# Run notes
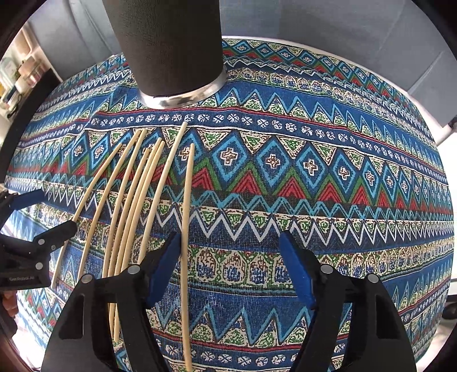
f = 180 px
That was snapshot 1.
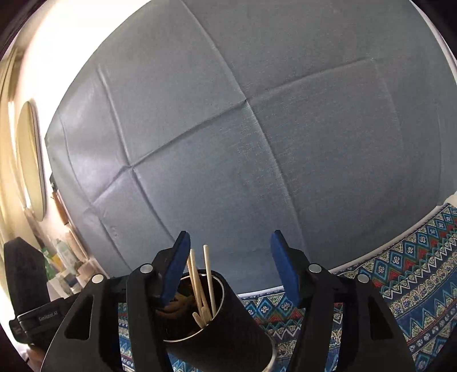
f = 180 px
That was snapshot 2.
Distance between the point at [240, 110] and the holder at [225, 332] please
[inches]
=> Around 9.5 in
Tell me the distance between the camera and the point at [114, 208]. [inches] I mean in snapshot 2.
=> Around 12.0 in
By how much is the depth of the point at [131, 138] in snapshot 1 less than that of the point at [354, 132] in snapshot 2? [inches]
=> 0.9 in
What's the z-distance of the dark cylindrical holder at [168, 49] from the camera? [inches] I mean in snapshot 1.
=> Around 4.3 in
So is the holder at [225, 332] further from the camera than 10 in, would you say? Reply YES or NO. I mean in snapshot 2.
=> NO
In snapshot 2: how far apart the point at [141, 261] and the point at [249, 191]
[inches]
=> Around 11.5 in
